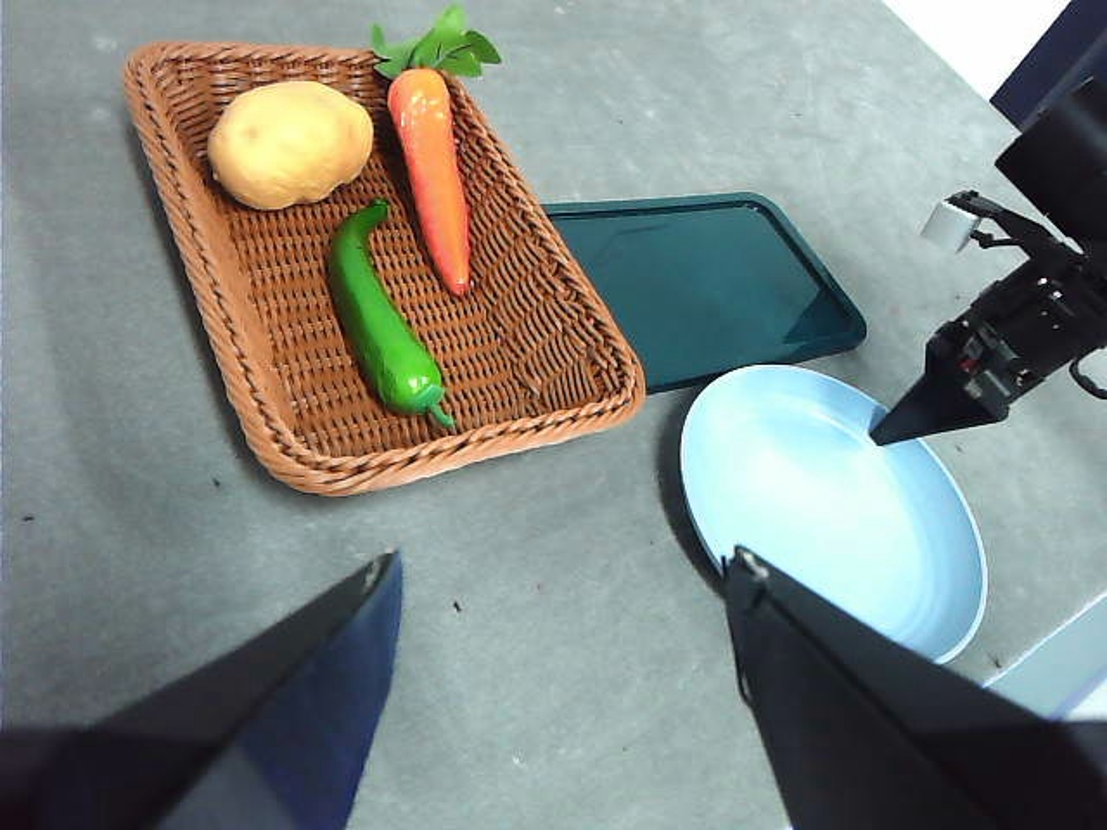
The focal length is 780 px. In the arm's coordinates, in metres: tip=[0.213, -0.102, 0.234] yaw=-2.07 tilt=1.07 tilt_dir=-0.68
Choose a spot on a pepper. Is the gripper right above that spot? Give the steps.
Pepper: at (379, 319)
Where the gripper would land: below the image
Gap right in the image ≈ -0.040 m
Gap up in the image ≈ 0.221 m
Image right, in the arm's axes = (cos(yaw), sin(yaw)) = (cos(-2.07), sin(-2.07)) = (-0.479, -0.878)
Image up, in the arm's axes = (-sin(yaw), cos(yaw)) = (0.878, -0.479)
Move = gap right * image right + gap up * image up = -0.040 * (-0.479, -0.878) + 0.221 * (0.878, -0.479) = (0.213, -0.071) m
Goal = tip + move = (0.213, -0.102) + (0.213, -0.071) = (0.426, -0.173) m
Distance to move = sqrt(0.213^2 + (-0.071)^2) = 0.225 m
Lined up (within 0.02 m)? 0.225 >= 0.02, so no
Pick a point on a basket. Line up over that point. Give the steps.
Basket: at (571, 294)
Where the gripper would land: below the image
Gap right in the image ≈ 0.057 m
Gap up in the image ≈ 0.260 m
Image right, in the arm's axes = (cos(yaw), sin(yaw)) = (cos(-2.07), sin(-2.07)) = (-0.479, -0.878)
Image up, in the arm's axes = (-sin(yaw), cos(yaw)) = (0.878, -0.479)
Move = gap right * image right + gap up * image up = 0.057 * (-0.479, -0.878) + 0.260 * (0.878, -0.479) = (0.201, -0.175) m
Goal = tip + move = (0.213, -0.102) + (0.201, -0.175) = (0.414, -0.277) m
Distance to move = sqrt(0.201^2 + (-0.175)^2) = 0.267 m
Lined up already (within 0.02 m)? 0.267 >= 0.02, so no
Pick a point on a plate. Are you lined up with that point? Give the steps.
Plate: at (831, 502)
Where the gripper would land: below the image
Gap right in the image ≈ 0.244 m
Gap up in the image ≈ 0.200 m
Image right, in the arm's axes = (cos(yaw), sin(yaw)) = (cos(-2.07), sin(-2.07)) = (-0.479, -0.878)
Image up, in the arm's axes = (-sin(yaw), cos(yaw)) = (0.878, -0.479)
Move = gap right * image right + gap up * image up = 0.244 * (-0.479, -0.878) + 0.200 * (0.878, -0.479) = (0.059, -0.310) m
Goal = tip + move = (0.213, -0.102) + (0.059, -0.310) = (0.272, -0.412) m
Distance to move = sqrt(0.059^2 + (-0.310)^2) = 0.316 m
Lined up (within 0.02 m)? 0.316 >= 0.02, so no
